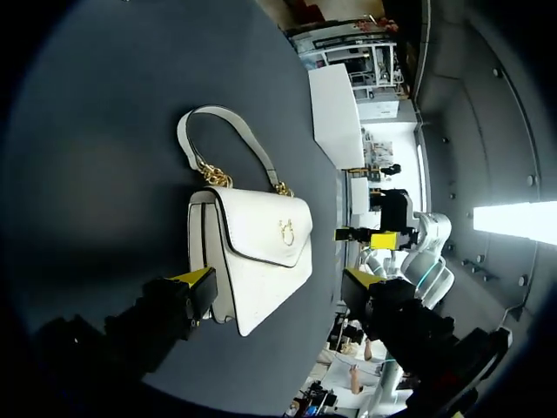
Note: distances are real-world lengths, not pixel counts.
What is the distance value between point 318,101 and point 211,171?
0.535 meters

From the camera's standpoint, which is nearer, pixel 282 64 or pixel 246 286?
pixel 246 286

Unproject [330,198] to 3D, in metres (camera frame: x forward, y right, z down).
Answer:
(0.727, 0.211, -0.039)

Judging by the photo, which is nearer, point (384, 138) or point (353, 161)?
point (353, 161)

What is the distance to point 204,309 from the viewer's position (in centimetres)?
8.5

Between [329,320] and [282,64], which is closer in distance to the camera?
[282,64]

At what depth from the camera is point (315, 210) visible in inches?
21.22

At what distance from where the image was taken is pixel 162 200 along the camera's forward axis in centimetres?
14.2

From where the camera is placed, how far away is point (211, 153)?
0.638 ft

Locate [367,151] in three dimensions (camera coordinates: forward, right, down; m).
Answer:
(4.840, 2.656, -1.657)

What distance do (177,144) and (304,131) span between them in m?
0.393

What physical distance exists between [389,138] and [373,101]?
152.9 centimetres

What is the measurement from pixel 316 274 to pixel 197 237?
472 millimetres

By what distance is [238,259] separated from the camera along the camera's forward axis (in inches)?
5.98

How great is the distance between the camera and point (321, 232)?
594 millimetres

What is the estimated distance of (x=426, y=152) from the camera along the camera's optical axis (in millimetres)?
3604

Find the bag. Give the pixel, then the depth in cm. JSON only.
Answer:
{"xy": [256, 260], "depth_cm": 17.2}

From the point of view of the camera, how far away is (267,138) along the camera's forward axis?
304 millimetres
